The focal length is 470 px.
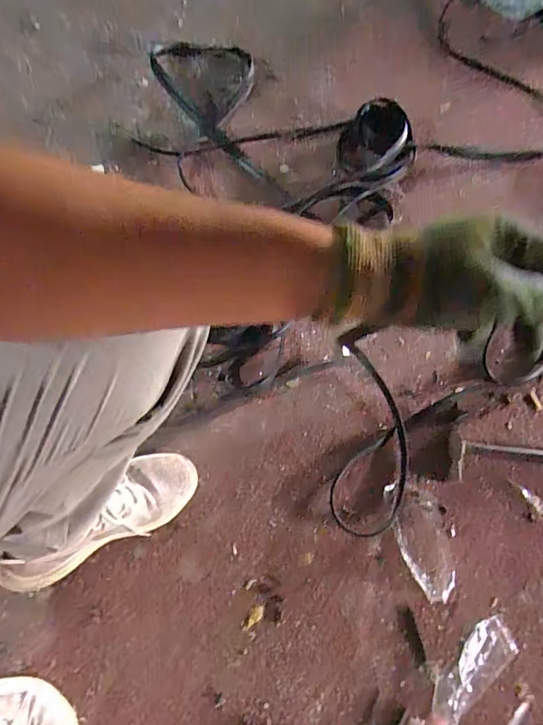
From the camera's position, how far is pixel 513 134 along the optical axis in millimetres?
997

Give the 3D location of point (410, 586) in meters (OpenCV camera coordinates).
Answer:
(0.208, 0.334, 0.647)

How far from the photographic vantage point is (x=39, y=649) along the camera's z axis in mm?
656

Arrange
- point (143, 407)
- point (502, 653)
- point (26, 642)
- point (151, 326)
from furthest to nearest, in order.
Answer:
point (26, 642) > point (502, 653) > point (143, 407) > point (151, 326)

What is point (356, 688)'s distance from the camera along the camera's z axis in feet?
1.97

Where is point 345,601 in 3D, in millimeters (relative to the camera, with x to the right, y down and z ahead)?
(109, 349, 645)

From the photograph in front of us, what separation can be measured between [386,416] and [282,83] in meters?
0.79

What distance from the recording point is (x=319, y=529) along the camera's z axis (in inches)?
26.94

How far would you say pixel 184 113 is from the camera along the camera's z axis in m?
1.09

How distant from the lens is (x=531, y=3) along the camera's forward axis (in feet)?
3.74

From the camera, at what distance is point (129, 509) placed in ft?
2.14

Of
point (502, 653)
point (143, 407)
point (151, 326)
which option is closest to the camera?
point (151, 326)

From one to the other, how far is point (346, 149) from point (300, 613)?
34.13 inches

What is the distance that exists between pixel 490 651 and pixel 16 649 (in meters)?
0.65

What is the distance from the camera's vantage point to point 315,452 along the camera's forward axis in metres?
0.73

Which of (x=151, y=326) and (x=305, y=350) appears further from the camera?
(x=305, y=350)

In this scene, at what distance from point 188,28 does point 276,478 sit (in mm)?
1060

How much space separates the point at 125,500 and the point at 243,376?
0.852 ft

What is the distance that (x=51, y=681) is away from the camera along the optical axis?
2.097 ft

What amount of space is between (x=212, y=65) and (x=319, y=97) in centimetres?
24.6

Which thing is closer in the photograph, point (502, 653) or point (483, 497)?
point (502, 653)

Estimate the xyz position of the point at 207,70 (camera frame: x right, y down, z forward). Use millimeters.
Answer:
(-127, -627, 1120)
